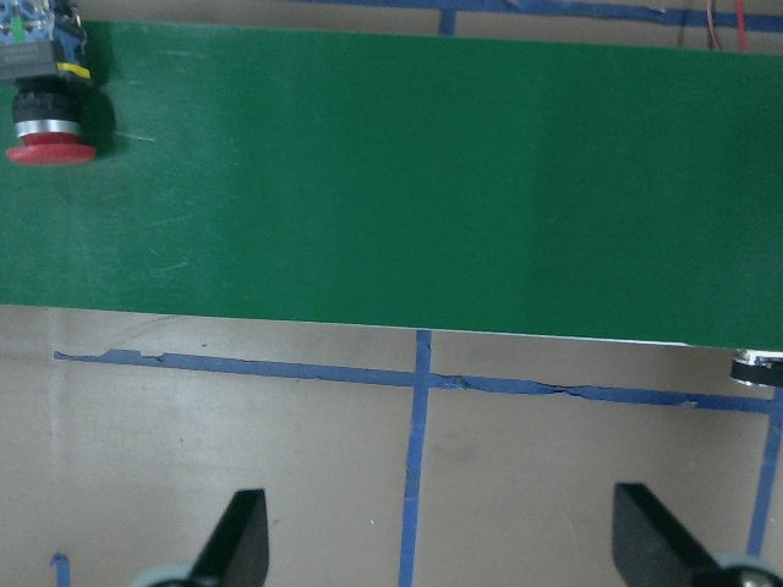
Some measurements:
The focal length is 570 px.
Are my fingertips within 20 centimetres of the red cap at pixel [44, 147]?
No
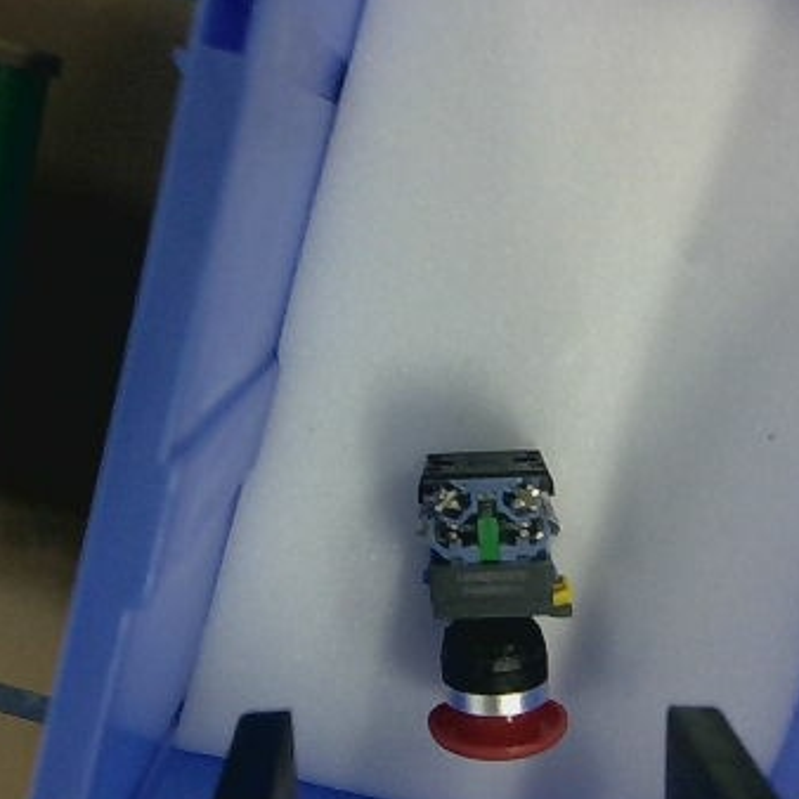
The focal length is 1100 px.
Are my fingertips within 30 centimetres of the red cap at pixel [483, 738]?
Yes
